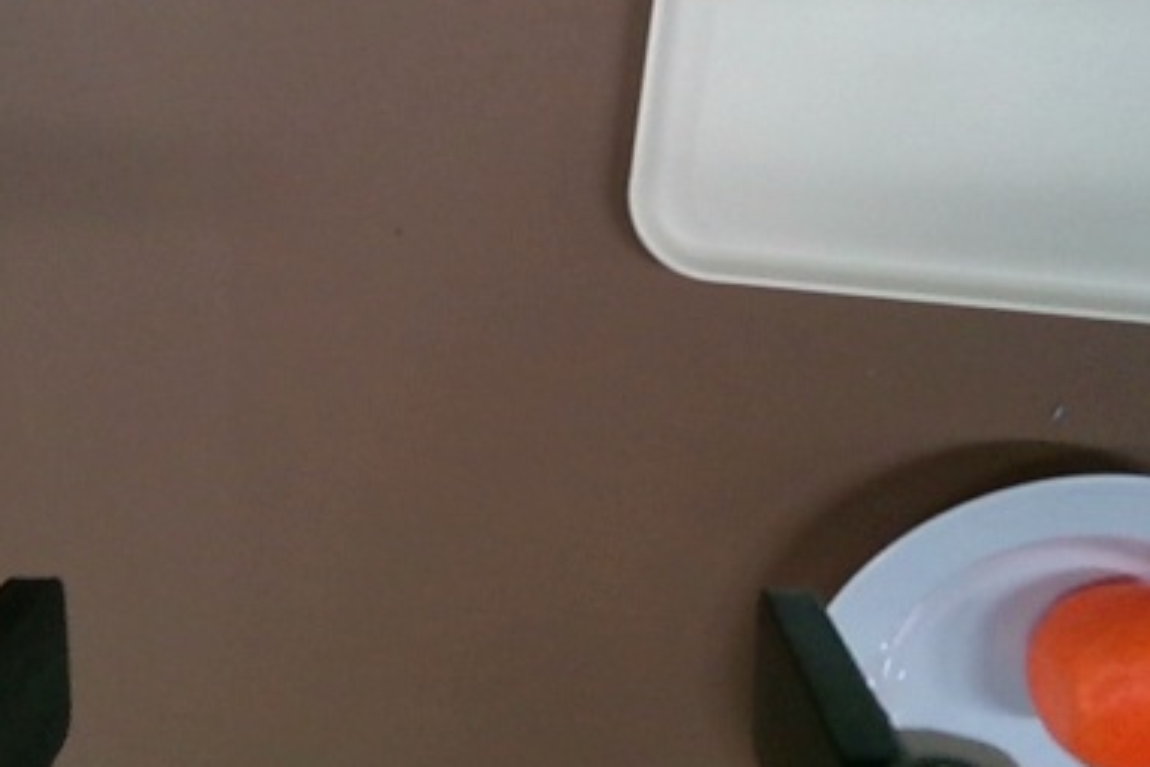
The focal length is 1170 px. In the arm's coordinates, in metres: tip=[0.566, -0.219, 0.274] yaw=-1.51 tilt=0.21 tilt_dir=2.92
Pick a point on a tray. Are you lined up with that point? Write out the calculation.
Tray: pixel (1051, 4)
Where the gripper would land: (503, 162)
Gap right in the picture ≈ 0.191 m
Gap up in the picture ≈ 0.058 m
Picture right, in the arm's axes = (cos(yaw), sin(yaw)) = (cos(-1.51), sin(-1.51)) = (0.061, -0.998)
Picture up, in the arm's axes = (-sin(yaw), cos(yaw)) = (0.998, 0.061)
Move = gap right × picture right + gap up × picture up = 0.191 × (0.061, -0.998) + 0.058 × (0.998, 0.061) = (0.070, -0.187) m
New position = tip + move = (0.566, -0.219) + (0.070, -0.187) = (0.636, -0.406) m
Distance to move = √(0.070² + (-0.187)²) = 0.200 m
Lined up (within 0.02 m)? 0.200 ≥ 0.02, so no
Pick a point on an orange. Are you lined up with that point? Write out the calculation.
Orange: pixel (1136, 683)
Where the gripper would land: (503, 162)
Gap right in the picture ≈ 0.235 m
Gap up in the picture ≈ -0.188 m
Picture right, in the arm's axes = (cos(yaw), sin(yaw)) = (cos(-1.51), sin(-1.51)) = (0.061, -0.998)
Picture up, in the arm's axes = (-sin(yaw), cos(yaw)) = (0.998, 0.061)
Move = gap right × picture right + gap up × picture up = 0.235 × (0.061, -0.998) + (-0.188) × (0.998, 0.061) = (-0.173, -0.246) m
New position = tip + move = (0.566, -0.219) + (-0.173, -0.246) = (0.393, -0.465) m
Distance to move = √((-0.173)² + (-0.246)²) = 0.301 m
Lined up (within 0.02 m)? 0.301 ≥ 0.02, so no
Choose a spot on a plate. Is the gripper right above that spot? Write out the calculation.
Plate: pixel (937, 614)
Where the gripper would land: (503, 162)
Gap right in the picture ≈ 0.174 m
Gap up in the picture ≈ -0.187 m
Picture right, in the arm's axes = (cos(yaw), sin(yaw)) = (cos(-1.51), sin(-1.51)) = (0.061, -0.998)
Picture up, in the arm's axes = (-sin(yaw), cos(yaw)) = (0.998, 0.061)
Move = gap right × picture right + gap up × picture up = 0.174 × (0.061, -0.998) + (-0.187) × (0.998, 0.061) = (-0.176, -0.185) m
New position = tip + move = (0.566, -0.219) + (-0.176, -0.185) = (0.390, -0.404) m
Distance to move = √((-0.176)² + (-0.185)²) = 0.255 m
Lined up (within 0.02 m)? 0.255 ≥ 0.02, so no
